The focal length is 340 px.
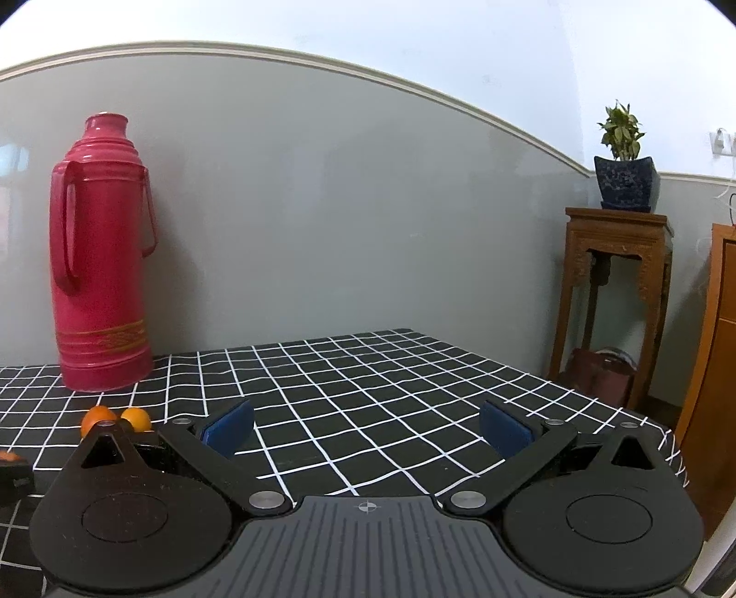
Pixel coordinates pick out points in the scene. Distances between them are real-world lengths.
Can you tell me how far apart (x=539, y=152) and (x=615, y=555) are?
1126 mm

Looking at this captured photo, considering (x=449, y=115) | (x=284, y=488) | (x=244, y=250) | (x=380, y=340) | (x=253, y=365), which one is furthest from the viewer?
(x=449, y=115)

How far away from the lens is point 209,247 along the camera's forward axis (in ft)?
1.640

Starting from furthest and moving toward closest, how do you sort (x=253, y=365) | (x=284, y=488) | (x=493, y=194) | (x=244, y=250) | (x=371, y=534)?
1. (x=493, y=194)
2. (x=244, y=250)
3. (x=253, y=365)
4. (x=284, y=488)
5. (x=371, y=534)

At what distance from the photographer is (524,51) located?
811mm

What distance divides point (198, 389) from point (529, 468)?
0.392 metres

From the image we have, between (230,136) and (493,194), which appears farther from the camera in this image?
(493,194)

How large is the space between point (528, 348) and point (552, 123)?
0.784m

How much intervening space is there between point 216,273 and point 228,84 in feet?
1.095

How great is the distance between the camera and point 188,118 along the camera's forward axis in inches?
17.20

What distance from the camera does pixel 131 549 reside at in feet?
0.116

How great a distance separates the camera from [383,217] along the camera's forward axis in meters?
0.650

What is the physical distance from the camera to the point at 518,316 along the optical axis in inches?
36.45

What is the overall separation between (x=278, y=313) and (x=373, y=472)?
1.261 feet

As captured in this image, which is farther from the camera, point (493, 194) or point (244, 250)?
point (493, 194)

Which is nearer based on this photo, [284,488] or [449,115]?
[284,488]

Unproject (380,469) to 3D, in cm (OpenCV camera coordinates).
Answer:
(1.1, 12.2, 25.6)

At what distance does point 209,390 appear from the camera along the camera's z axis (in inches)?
14.56

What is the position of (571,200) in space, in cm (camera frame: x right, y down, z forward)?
(72.6, -41.5, 101.5)

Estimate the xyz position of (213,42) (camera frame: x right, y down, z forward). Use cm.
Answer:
(-27.1, -48.5, 41.5)

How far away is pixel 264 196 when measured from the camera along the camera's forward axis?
531mm

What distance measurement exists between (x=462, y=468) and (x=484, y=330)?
64.9 cm

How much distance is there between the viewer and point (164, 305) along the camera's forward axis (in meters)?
0.477
